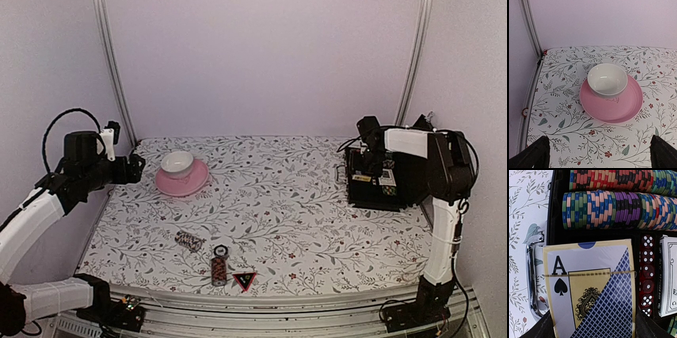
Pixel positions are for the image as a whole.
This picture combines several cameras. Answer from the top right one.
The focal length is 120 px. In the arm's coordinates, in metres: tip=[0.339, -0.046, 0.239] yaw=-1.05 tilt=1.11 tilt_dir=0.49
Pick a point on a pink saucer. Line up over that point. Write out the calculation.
Pink saucer: at (629, 105)
Spot straight below the gripper: (595, 158)
Gap right in the picture: about 0.106 m
Gap up in the picture: about 0.155 m
Picture right, in the arm's axes = (cos(yaw), sin(yaw)) = (cos(-1.05), sin(-1.05)) = (0.498, -0.867)
Picture up, in the arm's axes = (-sin(yaw), cos(yaw)) = (0.867, 0.498)
Move = gap right * picture right + gap up * picture up = 0.106 * (0.498, -0.867) + 0.155 * (0.867, 0.498) = (0.187, -0.015) m
New position = tip + move = (0.339, -0.046) + (0.187, -0.015) = (0.526, -0.061) m
Length of the move = sqrt(0.187^2 + (-0.015)^2) = 0.188 m
Lined up before the move (within 0.02 m)? 0.188 >= 0.02, so no
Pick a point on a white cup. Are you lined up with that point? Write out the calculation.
White cup: at (607, 79)
Spot straight below the gripper: (595, 158)
Gap right in the picture: about 0.035 m
Gap up in the picture: about 0.234 m
Picture right, in the arm's axes = (cos(yaw), sin(yaw)) = (cos(-1.05), sin(-1.05)) = (0.498, -0.867)
Picture up, in the arm's axes = (-sin(yaw), cos(yaw)) = (0.867, 0.498)
Move = gap right * picture right + gap up * picture up = 0.035 * (0.498, -0.867) + 0.234 * (0.867, 0.498) = (0.220, 0.086) m
New position = tip + move = (0.339, -0.046) + (0.220, 0.086) = (0.559, 0.040) m
Length of the move = sqrt(0.220^2 + 0.086^2) = 0.236 m
Lined up (within 0.02 m)? 0.236 >= 0.02, so no
